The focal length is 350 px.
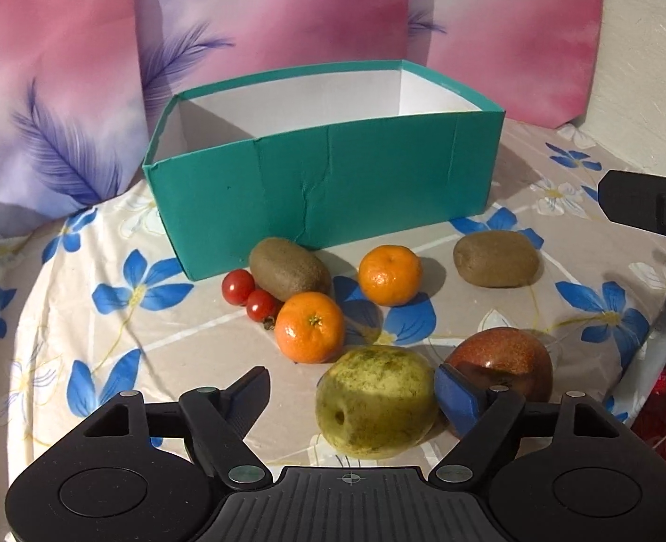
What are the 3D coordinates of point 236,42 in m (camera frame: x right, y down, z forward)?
(-0.126, -0.292, 0.371)

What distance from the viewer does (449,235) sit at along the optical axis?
30.3cm

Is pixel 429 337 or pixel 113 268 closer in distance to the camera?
pixel 429 337

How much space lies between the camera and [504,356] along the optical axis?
0.156m

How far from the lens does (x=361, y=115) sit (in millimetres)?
428

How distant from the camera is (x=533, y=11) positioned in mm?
392

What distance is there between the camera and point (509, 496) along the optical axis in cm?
5.0

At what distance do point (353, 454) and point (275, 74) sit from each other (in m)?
0.391

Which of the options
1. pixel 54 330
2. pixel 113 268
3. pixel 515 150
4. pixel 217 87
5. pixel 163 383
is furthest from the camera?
pixel 515 150

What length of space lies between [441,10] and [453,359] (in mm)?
565

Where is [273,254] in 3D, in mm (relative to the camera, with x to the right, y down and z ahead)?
(-41, -11, 241)

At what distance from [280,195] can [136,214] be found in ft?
0.708

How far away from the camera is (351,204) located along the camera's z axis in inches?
10.69

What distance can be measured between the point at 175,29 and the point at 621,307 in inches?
22.52

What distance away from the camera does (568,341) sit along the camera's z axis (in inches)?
8.45

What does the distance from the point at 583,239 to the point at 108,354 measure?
44.7 cm

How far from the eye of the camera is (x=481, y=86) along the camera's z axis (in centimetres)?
51.2

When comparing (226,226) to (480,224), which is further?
(480,224)

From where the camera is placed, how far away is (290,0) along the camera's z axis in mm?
353

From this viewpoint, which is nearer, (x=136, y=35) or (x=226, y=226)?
(x=226, y=226)

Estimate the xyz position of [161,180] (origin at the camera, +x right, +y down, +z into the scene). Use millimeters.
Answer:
(-114, -61, 209)

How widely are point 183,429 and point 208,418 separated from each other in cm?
1.2

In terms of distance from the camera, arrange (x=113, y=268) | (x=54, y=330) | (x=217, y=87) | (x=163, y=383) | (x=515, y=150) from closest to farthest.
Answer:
(x=163, y=383) < (x=54, y=330) < (x=113, y=268) < (x=217, y=87) < (x=515, y=150)
